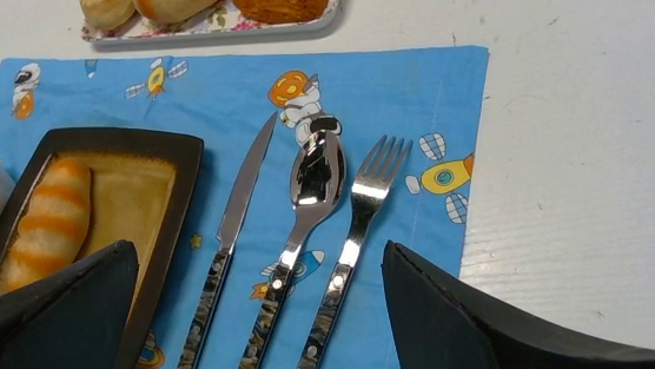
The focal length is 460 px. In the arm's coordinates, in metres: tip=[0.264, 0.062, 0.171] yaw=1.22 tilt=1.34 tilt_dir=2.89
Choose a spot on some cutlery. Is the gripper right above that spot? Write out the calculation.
Cutlery: at (278, 279)
Spot straight below the gripper: (369, 329)
Gap right in the picture ≈ -0.057 m
Gap up in the picture ≈ 0.034 m
Picture right, in the arm's axes = (cos(yaw), sin(yaw)) = (cos(1.22), sin(1.22)) = (0.344, 0.939)
Picture up, in the arm's axes = (-sin(yaw), cos(yaw)) = (-0.939, 0.344)
Move = gap right × picture right + gap up × picture up = -0.057 × (0.344, 0.939) + 0.034 × (-0.939, 0.344) = (-0.052, -0.042) m
Target = tip + move = (0.264, 0.062) + (-0.052, -0.042) = (0.212, 0.020) m
Distance to move = √((-0.052)² + (-0.042)²) = 0.067 m
Lined up (within 0.02 m)? 0.067 ≥ 0.02, so no
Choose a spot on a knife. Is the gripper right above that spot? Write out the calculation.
Knife: at (225, 265)
Spot straight below the gripper: (369, 329)
Gap right in the picture ≈ -0.100 m
Gap up in the picture ≈ 0.050 m
Picture right, in the arm's axes = (cos(yaw), sin(yaw)) = (cos(1.22), sin(1.22)) = (0.344, 0.939)
Picture up, in the arm's axes = (-sin(yaw), cos(yaw)) = (-0.939, 0.344)
Move = gap right × picture right + gap up × picture up = -0.100 × (0.344, 0.939) + 0.050 × (-0.939, 0.344) = (-0.081, -0.077) m
Target = tip + move = (0.264, 0.062) + (-0.081, -0.077) = (0.183, -0.015) m
Distance to move = √((-0.081)² + (-0.077)²) = 0.112 m
Lined up (within 0.02 m)? 0.112 ≥ 0.02, so no
